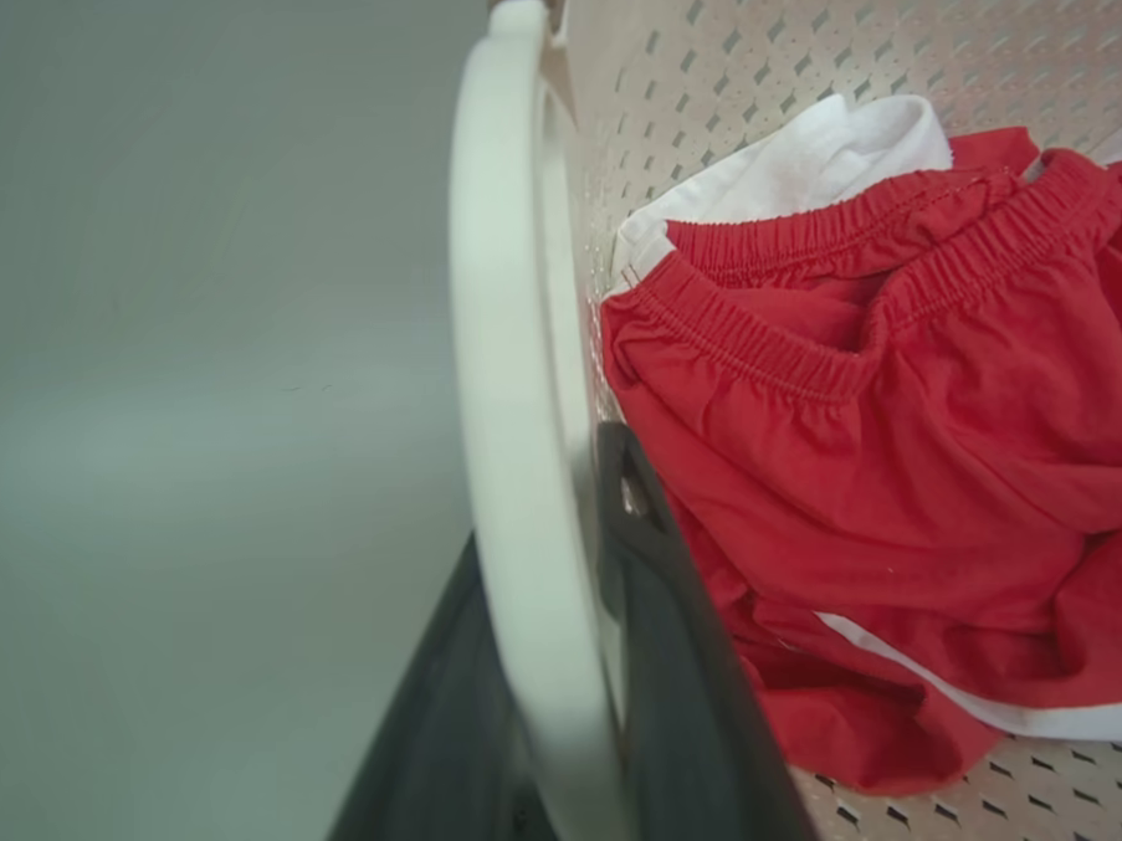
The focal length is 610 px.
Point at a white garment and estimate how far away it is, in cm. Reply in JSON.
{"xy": [818, 157], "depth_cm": 17.6}
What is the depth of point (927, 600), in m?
0.158
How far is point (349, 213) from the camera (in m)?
0.333
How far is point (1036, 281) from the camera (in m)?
0.154
